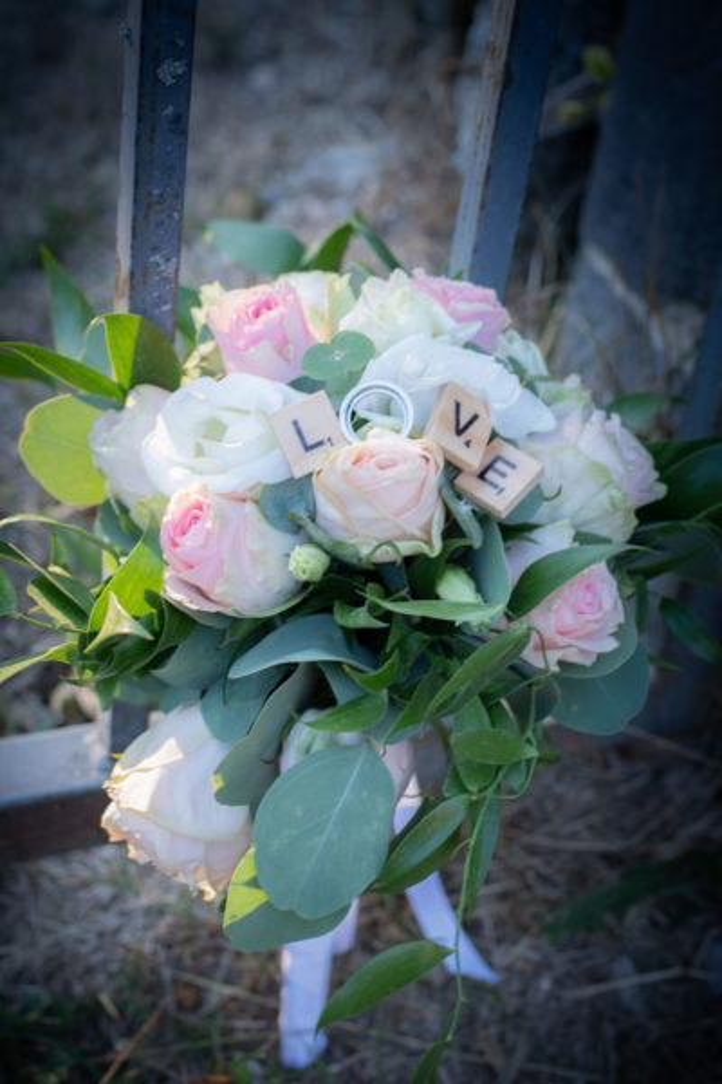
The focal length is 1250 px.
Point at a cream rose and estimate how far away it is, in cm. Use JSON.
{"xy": [177, 804], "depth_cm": 41.2}
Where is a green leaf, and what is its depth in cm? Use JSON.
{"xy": [323, 830], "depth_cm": 39.5}
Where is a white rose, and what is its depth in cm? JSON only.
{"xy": [464, 371], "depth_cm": 40.7}
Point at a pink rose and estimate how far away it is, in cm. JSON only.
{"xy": [567, 606], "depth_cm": 40.9}
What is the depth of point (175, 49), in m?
0.416
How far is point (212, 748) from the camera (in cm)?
42.5
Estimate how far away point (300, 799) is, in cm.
39.6
